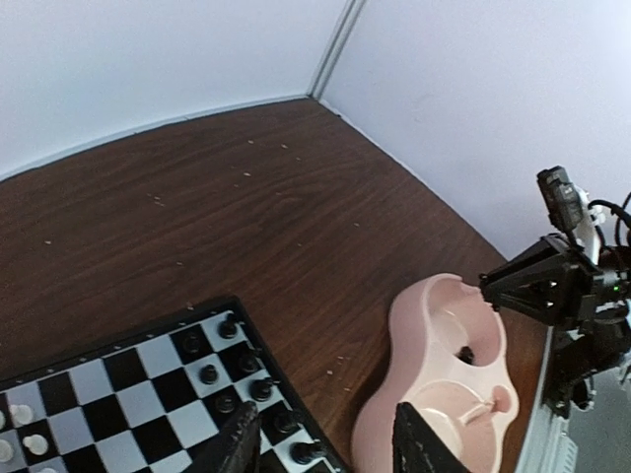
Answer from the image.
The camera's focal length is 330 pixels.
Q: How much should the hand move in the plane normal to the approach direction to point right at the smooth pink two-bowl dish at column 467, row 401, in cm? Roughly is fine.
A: It's 15 cm to the right and 19 cm down.
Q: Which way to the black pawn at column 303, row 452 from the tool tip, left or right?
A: The answer is left.
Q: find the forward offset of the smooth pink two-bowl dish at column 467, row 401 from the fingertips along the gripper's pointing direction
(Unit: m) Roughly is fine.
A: About 0.15 m.
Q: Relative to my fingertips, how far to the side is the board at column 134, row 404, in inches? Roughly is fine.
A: Around 6 in to the left.
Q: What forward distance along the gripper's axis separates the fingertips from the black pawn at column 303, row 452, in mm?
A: Roughly 80 mm ahead of the tips.
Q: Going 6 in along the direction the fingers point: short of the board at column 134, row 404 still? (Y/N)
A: N
